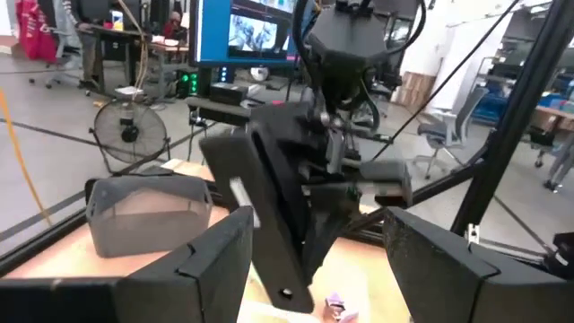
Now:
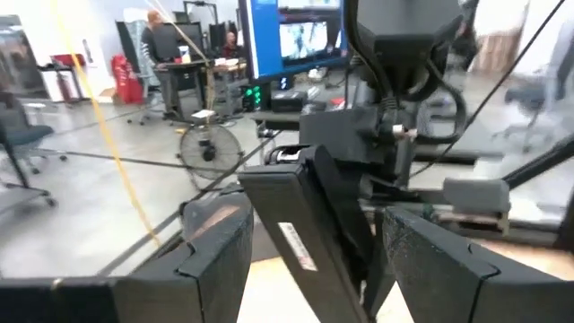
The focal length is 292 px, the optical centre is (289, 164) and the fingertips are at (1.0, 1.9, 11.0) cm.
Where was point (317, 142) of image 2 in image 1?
[261, 121]
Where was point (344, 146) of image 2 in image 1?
[285, 128]
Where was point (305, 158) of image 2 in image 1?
[253, 130]
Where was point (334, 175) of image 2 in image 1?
[275, 153]
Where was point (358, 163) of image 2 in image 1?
[295, 144]
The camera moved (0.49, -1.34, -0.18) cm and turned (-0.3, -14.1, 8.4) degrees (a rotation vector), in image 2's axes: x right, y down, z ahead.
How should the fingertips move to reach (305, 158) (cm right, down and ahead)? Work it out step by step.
Same point in image 1: (253, 130)
Lens distortion: small
Without the rotation = (253, 130) rotated by (0.3, 14.1, -8.4) degrees = (320, 129)
Shift in y = 129 − 158 = -29 px
Pixels from centre = 129 − 164 = -35 px
Depth = (focal length × move down − pixels from centre × move ahead) ÷ shift = (292 × (-1.34) − (-35) × (-0.18)) ÷ (-29) = (-391.28 − 6.3) ÷ (-29) = -397.58 ÷ (-29) = 13.7 cm
Right of the camera = (x − centre x) × depth ÷ focal length = (305 − 289) × 13.7 ÷ 292 = 0.8 cm
Down from the camera = (y − centre y) × depth ÷ focal length = (158 − 164) × 13.7 ÷ 292 = -0.3 cm
Offset = (right, down, depth) − fingertips = (0.8, -0.3, 13.7) − (1.0, 1.9, 11.0) = (-0.2, -2.2, 2.7) cm
Would closing now pinch that exact spot? no
